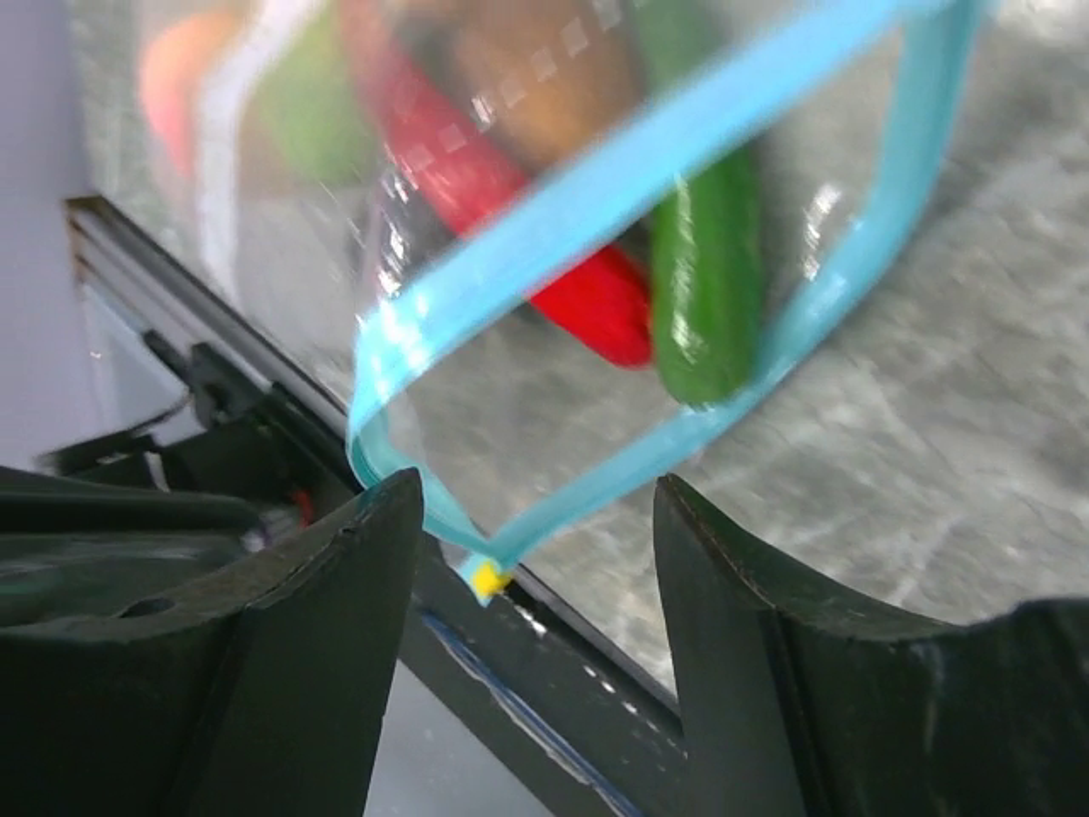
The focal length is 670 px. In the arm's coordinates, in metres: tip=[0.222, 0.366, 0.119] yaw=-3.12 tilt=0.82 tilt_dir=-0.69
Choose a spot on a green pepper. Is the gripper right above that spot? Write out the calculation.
Green pepper: at (705, 228)
Spot straight below the gripper: (695, 396)
Gap right in the image ≈ -0.001 m
Gap up in the image ≈ 0.049 m
Image right, in the arm's axes = (cos(yaw), sin(yaw)) = (cos(-3.12), sin(-3.12)) = (-1.000, -0.022)
Image up, in the arm's axes = (-sin(yaw), cos(yaw)) = (0.022, -1.000)
Move = gap right · image right + gap up · image up = -0.001 · (-1.000, -0.022) + 0.049 · (0.022, -1.000) = (0.002, -0.049) m
Target = tip + move = (0.222, 0.366) + (0.002, -0.049) = (0.224, 0.317) m
Distance to move = √(0.002² + (-0.049)²) = 0.049 m
Lined up (within 0.02 m)? 0.049 ≥ 0.02, so no
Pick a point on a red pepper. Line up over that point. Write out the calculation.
Red pepper: at (610, 314)
Spot straight below the gripper: (695, 396)
Gap right in the image ≈ -0.029 m
Gap up in the image ≈ 0.022 m
Image right, in the arm's axes = (cos(yaw), sin(yaw)) = (cos(-3.12), sin(-3.12)) = (-1.000, -0.022)
Image up, in the arm's axes = (-sin(yaw), cos(yaw)) = (0.022, -1.000)
Move = gap right · image right + gap up · image up = -0.029 · (-1.000, -0.022) + 0.022 · (0.022, -1.000) = (0.029, -0.021) m
Target = tip + move = (0.222, 0.366) + (0.029, -0.021) = (0.251, 0.345) m
Distance to move = √(0.029² + (-0.021)²) = 0.036 m
Lined up already (within 0.02 m)? 0.036 ≥ 0.02, so no
